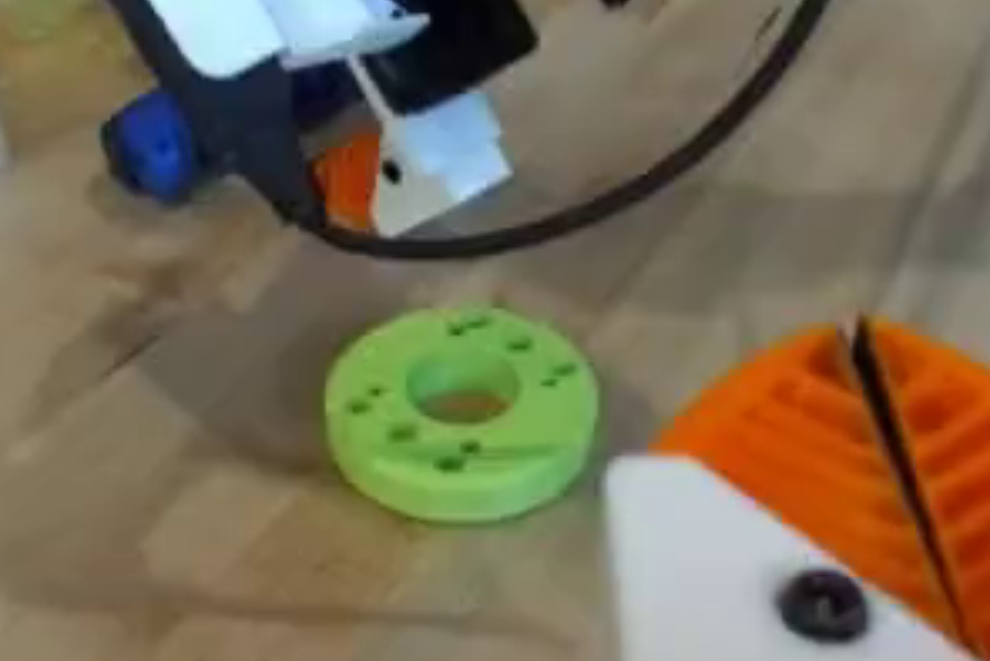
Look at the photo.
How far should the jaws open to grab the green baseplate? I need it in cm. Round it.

approximately 8 cm

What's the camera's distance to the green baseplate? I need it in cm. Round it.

approximately 41 cm

